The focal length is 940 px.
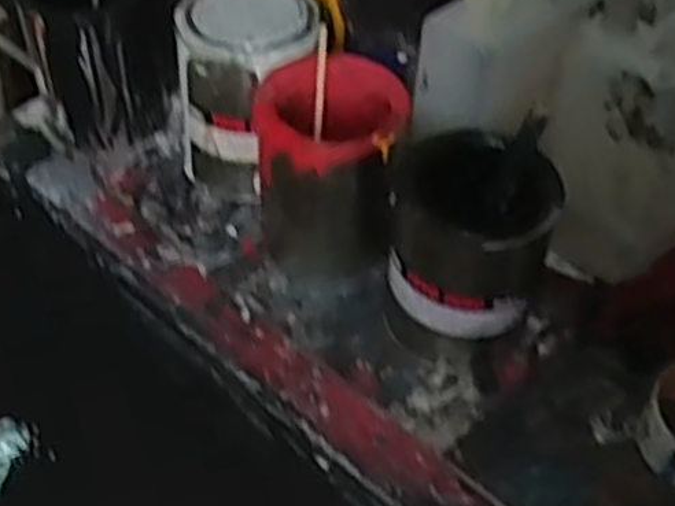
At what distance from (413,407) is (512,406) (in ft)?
0.229

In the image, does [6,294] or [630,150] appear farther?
[6,294]

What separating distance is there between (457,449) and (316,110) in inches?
10.22

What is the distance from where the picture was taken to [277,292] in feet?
2.339

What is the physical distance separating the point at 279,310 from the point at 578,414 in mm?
228

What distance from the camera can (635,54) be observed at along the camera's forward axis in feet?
1.990

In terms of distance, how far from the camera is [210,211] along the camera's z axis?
0.766 m

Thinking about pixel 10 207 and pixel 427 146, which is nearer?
pixel 427 146

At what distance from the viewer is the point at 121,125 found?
2.604ft

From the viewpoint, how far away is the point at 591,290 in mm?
713

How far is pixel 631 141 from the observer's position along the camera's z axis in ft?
2.073

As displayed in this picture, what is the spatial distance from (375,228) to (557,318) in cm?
15.2

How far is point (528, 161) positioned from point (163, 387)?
0.932 feet

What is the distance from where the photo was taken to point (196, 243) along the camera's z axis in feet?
2.445

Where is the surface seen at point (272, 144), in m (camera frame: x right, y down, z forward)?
(-0.045, -0.075, 0.650)

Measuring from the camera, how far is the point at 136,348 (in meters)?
0.651

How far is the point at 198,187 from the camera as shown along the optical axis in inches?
30.76

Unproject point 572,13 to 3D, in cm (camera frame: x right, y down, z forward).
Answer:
(16.7, -17.0, 66.8)

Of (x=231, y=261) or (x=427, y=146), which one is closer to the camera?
(x=427, y=146)

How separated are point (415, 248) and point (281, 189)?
12.1 centimetres

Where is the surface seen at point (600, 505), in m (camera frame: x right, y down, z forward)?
(0.169, 0.162, 0.602)
